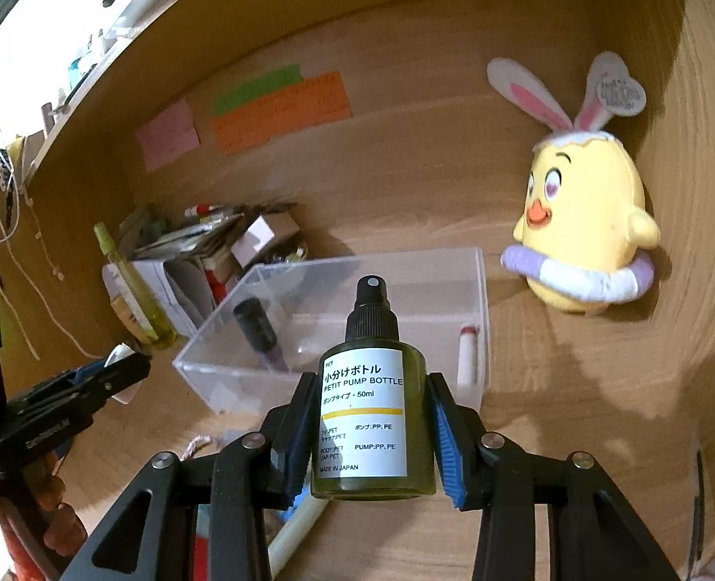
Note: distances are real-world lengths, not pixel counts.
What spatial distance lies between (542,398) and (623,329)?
0.425ft

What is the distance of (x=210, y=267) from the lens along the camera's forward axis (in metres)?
0.39

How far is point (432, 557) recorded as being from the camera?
0.13 m

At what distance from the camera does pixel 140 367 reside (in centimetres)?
17.1

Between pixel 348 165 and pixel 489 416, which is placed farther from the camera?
pixel 348 165

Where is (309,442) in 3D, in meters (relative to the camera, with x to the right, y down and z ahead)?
(-0.015, 0.047, 0.087)

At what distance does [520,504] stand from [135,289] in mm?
483

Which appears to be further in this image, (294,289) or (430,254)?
(294,289)

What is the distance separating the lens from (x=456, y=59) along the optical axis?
0.27 metres

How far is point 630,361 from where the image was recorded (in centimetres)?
19.4

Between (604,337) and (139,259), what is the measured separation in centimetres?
58.2

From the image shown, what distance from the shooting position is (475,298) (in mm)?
302

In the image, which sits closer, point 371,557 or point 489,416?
point 371,557

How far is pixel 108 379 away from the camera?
0.14 meters

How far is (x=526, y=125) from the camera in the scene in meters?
0.28

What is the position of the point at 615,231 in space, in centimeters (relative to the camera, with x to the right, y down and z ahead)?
(20.6, -5.1, 18.2)

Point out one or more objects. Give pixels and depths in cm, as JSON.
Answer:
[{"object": "green pump bottle", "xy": [370, 404], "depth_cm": 8.9}]

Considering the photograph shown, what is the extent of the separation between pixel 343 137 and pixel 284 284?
196 mm
